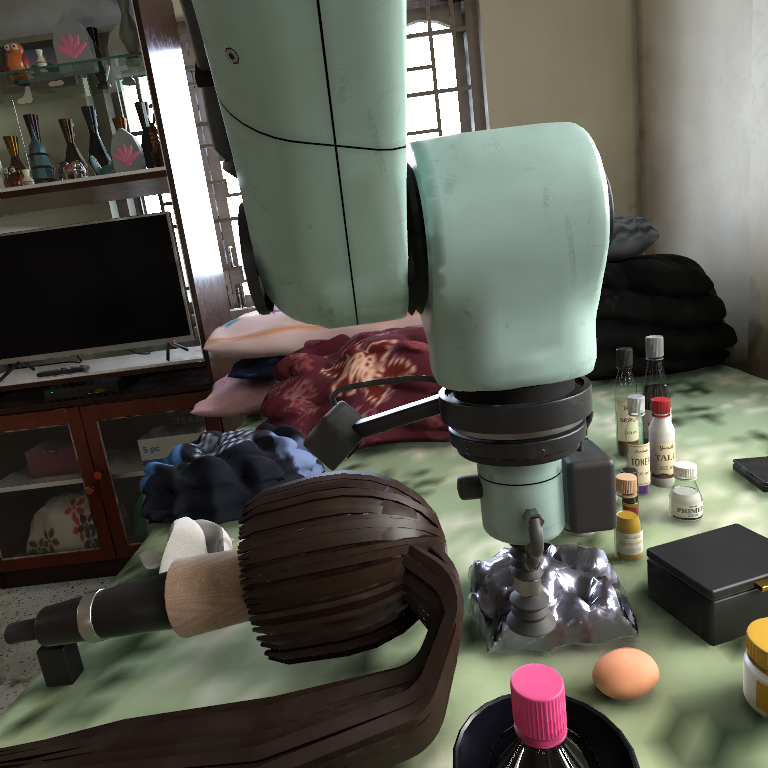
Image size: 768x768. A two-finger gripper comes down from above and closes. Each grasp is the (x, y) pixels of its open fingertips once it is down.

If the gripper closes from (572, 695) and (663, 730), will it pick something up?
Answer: No

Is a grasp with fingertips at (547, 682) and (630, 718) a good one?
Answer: No

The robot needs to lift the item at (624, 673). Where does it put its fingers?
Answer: [[583, 673], [671, 702]]

